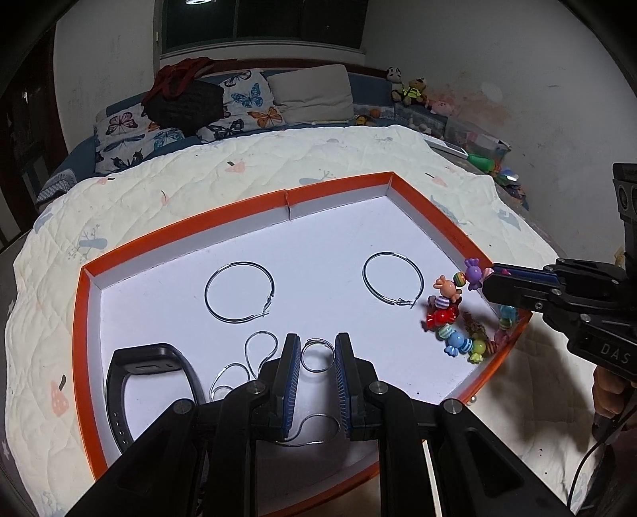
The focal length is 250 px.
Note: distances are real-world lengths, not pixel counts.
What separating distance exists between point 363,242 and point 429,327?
0.099 m

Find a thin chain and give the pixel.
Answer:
[255,358]

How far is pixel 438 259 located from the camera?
0.730 feet

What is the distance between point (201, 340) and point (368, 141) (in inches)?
17.25

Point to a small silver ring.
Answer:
(317,355)

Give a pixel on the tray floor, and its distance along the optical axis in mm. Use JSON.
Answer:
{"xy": [458, 322], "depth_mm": 181}

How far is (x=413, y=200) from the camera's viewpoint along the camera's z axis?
24.5cm

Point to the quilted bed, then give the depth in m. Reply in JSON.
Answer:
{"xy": [199, 179], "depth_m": 0.275}

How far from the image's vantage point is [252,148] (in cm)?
33.4

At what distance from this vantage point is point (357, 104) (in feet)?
5.400

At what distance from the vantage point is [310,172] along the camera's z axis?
0.991 ft

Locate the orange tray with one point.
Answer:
[80,318]

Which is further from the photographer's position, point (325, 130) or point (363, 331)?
point (325, 130)

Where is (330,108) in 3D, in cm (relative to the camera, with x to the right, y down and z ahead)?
(9.0, -126.7, 152.2)

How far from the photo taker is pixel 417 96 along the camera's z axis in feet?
5.482

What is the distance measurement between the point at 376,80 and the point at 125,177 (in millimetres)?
2323

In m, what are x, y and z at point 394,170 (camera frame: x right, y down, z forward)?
(0.117, -0.167, 0.342)

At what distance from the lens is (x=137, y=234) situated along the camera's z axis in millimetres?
208

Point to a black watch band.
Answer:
(131, 382)

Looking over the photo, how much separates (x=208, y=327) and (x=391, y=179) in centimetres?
24.3

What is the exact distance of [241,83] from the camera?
3.910 ft

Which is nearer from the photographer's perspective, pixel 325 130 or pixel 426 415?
pixel 426 415

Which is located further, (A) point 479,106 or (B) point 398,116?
(B) point 398,116
